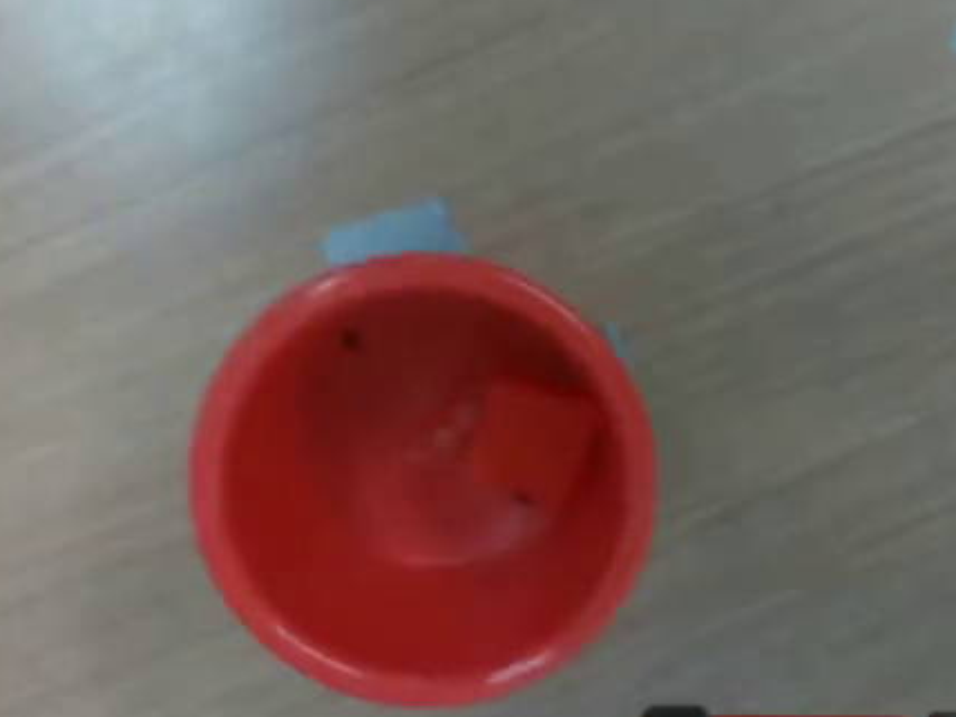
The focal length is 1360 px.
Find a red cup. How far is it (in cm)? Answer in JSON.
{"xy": [423, 445], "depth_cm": 34.7}
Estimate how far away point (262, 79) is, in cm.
33.7
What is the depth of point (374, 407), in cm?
34.5
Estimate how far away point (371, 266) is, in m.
0.272
